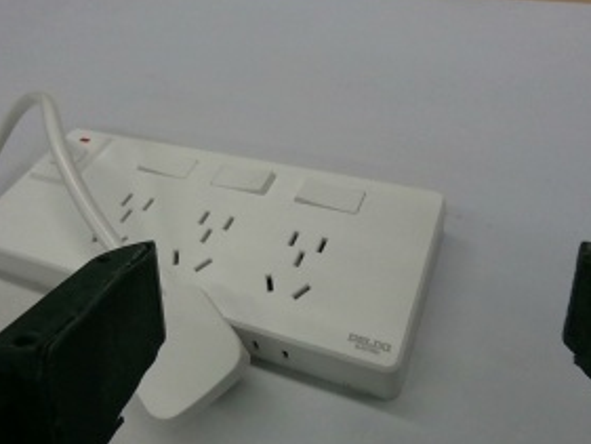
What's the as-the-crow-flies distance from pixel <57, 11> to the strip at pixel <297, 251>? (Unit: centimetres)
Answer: About 41.7 centimetres
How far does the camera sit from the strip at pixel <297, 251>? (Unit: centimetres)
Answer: About 18.6 centimetres
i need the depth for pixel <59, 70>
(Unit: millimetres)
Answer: About 375 millimetres
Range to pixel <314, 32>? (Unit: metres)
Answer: About 0.357 metres
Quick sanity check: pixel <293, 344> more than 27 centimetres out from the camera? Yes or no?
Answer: No
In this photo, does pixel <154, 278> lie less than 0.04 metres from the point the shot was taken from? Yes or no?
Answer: No
